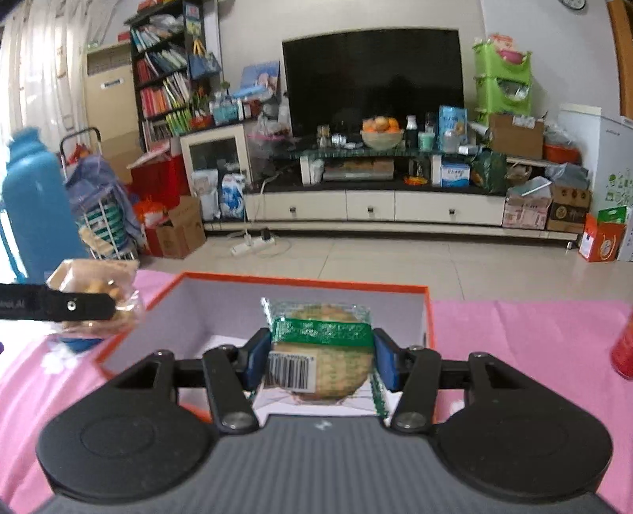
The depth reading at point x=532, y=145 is 1168 millimetres.
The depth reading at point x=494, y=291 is 1069 millimetres.
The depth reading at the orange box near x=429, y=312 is 239 millimetres.
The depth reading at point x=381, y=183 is 1407 millimetres.
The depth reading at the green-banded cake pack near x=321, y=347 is 117 millimetres.
